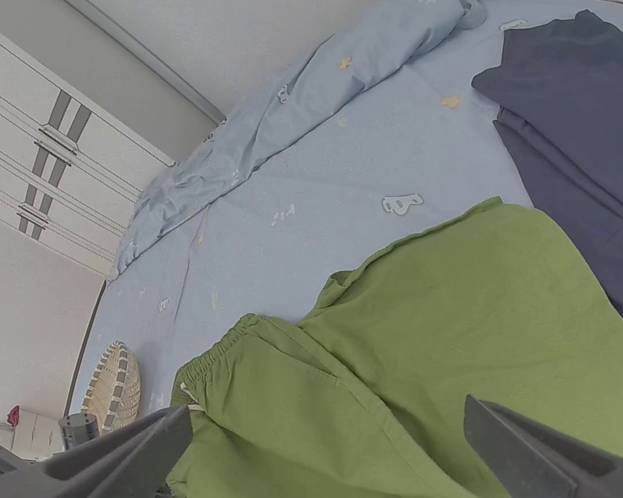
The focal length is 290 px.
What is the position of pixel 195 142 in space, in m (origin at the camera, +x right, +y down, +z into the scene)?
(-0.629, -0.578, 1.497)

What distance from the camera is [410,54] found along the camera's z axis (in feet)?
1.631

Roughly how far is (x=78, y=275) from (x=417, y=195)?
276.3 cm

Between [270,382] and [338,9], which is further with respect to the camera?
[338,9]

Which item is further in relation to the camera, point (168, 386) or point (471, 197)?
point (168, 386)

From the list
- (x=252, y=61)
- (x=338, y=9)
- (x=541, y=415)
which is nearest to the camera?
(x=541, y=415)

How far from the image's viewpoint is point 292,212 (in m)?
0.497

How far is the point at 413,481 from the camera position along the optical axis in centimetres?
16.5

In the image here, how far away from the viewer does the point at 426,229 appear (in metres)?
0.286

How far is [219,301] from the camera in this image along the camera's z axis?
20.13 inches

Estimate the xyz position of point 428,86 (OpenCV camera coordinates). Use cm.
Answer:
(19.4, -27.5, 43.8)

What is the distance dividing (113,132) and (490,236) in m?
1.539

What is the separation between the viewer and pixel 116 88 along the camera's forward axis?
117.0cm

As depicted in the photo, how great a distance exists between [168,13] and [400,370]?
1805 millimetres

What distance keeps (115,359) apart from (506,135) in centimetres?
89.6

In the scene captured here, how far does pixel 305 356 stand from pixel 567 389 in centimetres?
23.8

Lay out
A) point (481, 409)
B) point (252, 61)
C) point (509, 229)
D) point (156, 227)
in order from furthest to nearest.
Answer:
1. point (252, 61)
2. point (156, 227)
3. point (509, 229)
4. point (481, 409)

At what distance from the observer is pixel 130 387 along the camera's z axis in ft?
1.585

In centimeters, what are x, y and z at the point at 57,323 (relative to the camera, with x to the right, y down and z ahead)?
(-235.8, 65.4, 215.4)

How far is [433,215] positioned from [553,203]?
126 mm

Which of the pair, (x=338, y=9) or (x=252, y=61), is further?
(x=252, y=61)

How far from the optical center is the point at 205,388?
35.9cm

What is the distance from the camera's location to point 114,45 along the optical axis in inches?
47.77
